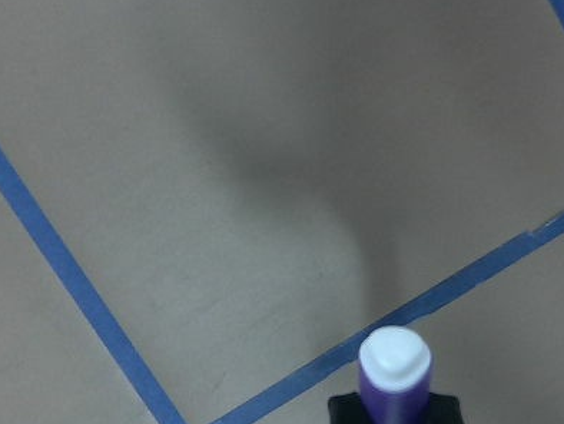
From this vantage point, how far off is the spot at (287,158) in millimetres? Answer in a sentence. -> Its depth is about 283 mm.
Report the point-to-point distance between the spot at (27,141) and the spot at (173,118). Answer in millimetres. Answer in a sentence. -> That's roughly 60 mm.
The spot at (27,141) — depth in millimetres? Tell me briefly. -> Somewhere near 285 mm.
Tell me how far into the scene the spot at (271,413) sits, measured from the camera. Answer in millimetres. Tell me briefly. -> 295 mm.
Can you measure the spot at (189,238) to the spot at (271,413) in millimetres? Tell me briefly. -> Looks like 85 mm.
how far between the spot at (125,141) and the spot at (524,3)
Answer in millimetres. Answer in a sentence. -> That's roughly 178 mm.
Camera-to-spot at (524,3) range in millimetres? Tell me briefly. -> About 273 mm from the camera.
